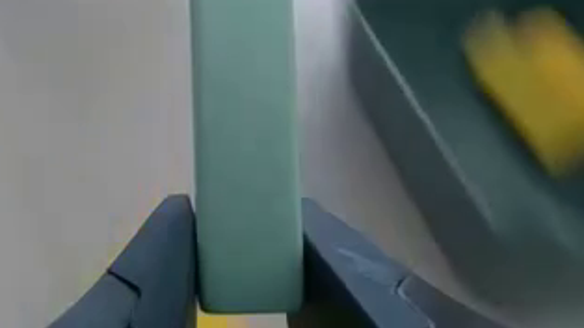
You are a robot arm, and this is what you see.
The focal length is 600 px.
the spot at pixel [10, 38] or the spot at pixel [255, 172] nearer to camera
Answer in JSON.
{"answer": "spot at pixel [255, 172]"}
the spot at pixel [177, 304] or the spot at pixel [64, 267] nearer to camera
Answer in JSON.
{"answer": "spot at pixel [177, 304]"}
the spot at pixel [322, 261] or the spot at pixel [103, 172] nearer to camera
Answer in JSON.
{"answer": "spot at pixel [322, 261]"}
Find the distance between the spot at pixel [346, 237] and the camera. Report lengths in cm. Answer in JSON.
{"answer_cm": 9.1}
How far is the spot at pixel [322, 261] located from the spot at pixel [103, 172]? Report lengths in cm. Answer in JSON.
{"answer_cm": 21.1}
